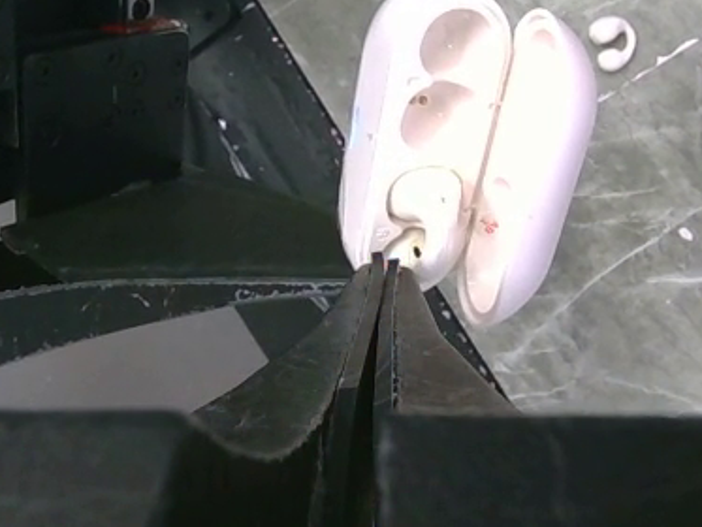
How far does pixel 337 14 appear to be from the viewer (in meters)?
0.41

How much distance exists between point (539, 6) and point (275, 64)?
157mm

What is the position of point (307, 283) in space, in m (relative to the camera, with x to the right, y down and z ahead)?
(-0.009, 0.004, 0.167)

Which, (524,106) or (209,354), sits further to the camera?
(209,354)

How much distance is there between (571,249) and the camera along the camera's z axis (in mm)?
403

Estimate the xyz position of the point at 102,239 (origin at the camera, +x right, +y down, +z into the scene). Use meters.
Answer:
(-0.055, -0.006, 0.169)

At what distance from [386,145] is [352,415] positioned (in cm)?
7.1

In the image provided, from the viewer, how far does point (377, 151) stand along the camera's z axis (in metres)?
0.14

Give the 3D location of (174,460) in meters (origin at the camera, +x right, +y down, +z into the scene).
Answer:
(-0.008, 0.009, 0.035)

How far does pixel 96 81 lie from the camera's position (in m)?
0.17

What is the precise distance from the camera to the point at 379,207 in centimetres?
14.7

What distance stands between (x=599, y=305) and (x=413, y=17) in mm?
313

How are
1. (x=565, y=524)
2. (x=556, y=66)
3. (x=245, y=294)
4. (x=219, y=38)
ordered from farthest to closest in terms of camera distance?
(x=219, y=38), (x=245, y=294), (x=556, y=66), (x=565, y=524)

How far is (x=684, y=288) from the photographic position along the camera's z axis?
1.273 ft

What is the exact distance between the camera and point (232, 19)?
432mm

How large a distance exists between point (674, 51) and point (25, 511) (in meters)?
0.39

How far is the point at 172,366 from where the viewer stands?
0.50 metres

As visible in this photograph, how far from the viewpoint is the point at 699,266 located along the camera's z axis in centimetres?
38.3

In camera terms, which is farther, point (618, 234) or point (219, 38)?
point (219, 38)

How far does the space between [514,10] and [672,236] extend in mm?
148

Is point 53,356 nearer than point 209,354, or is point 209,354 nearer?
point 209,354

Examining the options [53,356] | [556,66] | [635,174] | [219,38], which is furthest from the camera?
[53,356]
